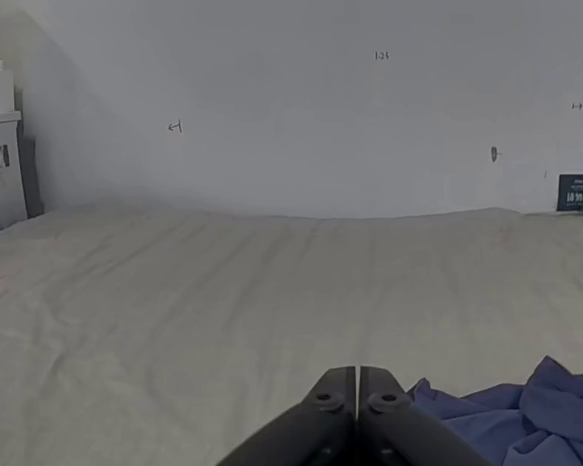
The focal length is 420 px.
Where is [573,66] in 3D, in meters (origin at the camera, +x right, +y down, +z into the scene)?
(0.829, -0.486, 0.981)

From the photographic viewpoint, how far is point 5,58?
1332 millimetres

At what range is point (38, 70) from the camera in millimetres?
1315

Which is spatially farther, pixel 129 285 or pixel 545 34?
pixel 545 34

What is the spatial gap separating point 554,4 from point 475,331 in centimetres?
103.3

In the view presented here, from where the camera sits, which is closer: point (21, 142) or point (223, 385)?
point (223, 385)

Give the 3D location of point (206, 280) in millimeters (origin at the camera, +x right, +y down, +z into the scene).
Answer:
(-158, 89, 766)

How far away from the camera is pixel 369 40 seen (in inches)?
42.73

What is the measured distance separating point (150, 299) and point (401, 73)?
2.901 ft

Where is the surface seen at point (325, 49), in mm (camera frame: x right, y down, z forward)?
(89, -524, 1117)

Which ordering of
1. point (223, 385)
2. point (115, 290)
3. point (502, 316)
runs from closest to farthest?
point (223, 385)
point (502, 316)
point (115, 290)

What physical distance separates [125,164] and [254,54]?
1.870ft

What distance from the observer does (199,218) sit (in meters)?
1.181

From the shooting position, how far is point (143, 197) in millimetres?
1365

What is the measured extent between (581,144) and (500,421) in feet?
3.475

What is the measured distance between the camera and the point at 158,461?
368 millimetres

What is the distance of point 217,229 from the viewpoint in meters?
1.081

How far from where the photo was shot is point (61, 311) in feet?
2.104

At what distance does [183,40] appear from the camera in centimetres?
118.5

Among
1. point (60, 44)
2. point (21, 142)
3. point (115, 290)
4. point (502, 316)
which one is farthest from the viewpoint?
point (21, 142)

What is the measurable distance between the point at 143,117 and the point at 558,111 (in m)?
1.298

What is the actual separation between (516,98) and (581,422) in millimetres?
1045

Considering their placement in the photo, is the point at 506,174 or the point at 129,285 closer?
the point at 129,285
